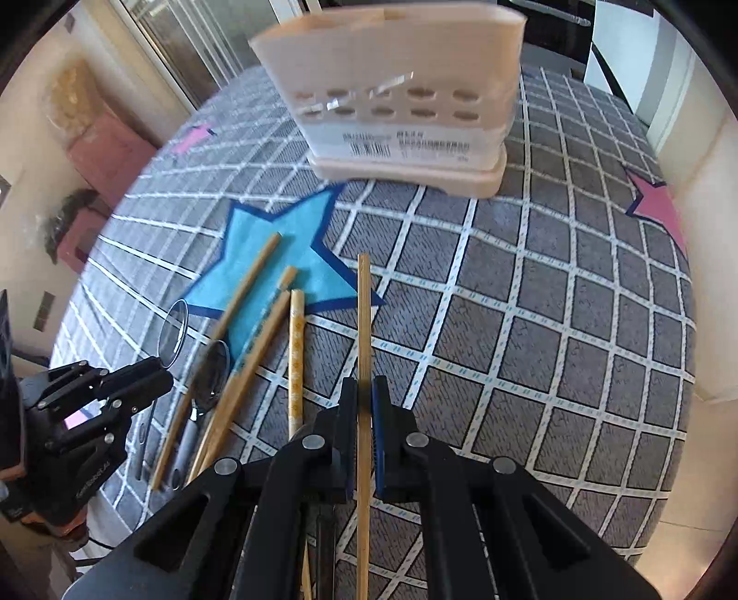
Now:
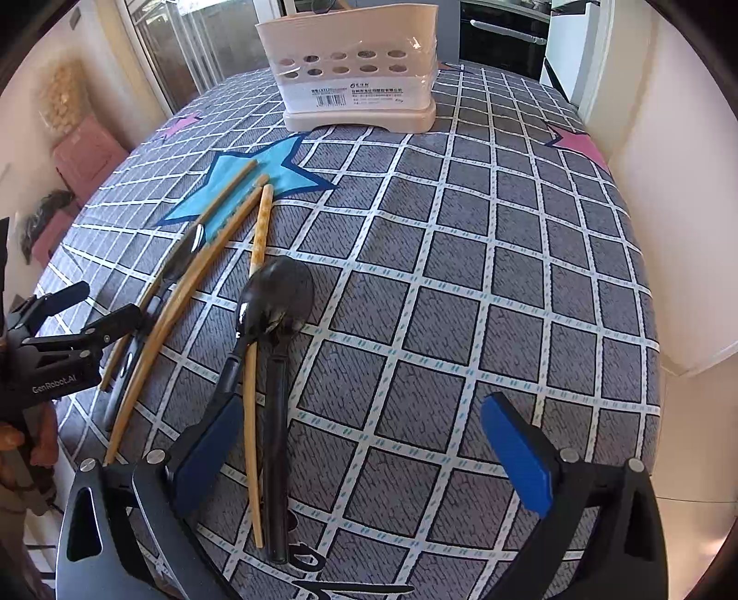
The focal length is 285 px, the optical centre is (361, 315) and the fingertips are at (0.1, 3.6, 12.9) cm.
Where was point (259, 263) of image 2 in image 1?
[298, 418]
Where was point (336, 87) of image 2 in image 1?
[377, 133]
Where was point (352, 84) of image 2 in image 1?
[400, 132]
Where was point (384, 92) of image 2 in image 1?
[444, 146]
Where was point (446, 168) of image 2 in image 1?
[519, 277]
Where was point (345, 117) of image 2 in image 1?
[389, 172]
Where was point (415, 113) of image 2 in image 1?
[483, 175]
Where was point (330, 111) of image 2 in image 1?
[369, 162]
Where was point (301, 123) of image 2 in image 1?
[331, 172]
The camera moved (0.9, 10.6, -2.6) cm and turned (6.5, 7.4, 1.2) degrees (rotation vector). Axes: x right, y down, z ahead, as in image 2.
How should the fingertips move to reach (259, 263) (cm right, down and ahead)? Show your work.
In image 1: (298, 418)
Lens distortion: small
Without the rotation = (298, 418) rotated by (-6.5, -7.4, -1.2) degrees = (256, 463)
Parallax in y = 463 - 263 = 200 px
Pixels from centre = 463 - 315 = 148 px
Depth = (focal length * move down - pixels from centre * move ahead) / parallax = (285 * 10.6 - 148 * (-2.6)) / 200 = (3021 - (-384.8)) / 200 = 3405.8 / 200 = 17.0 cm
Right of the camera ~ -6.4 cm
Down from the camera ~ -3.3 cm
Offset = (right, down, depth) - fingertips = (-6.4, -3.3, 17.0) - (0.1, 3.6, 12.9) = (-6.5, -6.9, 4.1) cm
Would the fingertips close on that exact spot? no
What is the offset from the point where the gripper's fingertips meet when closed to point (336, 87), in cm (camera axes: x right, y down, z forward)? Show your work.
In image 1: (377, 133)
Lens distortion: too large to triangulate
Depth ~ 19.1 cm
Right of the camera ~ -2.2 cm
Down from the camera ~ -20.3 cm
Offset = (right, down, depth) - fingertips = (-2.2, -20.3, 19.1) - (0.1, 3.6, 12.9) = (-2.3, -23.9, 6.2) cm
Would the fingertips close on that exact spot? no
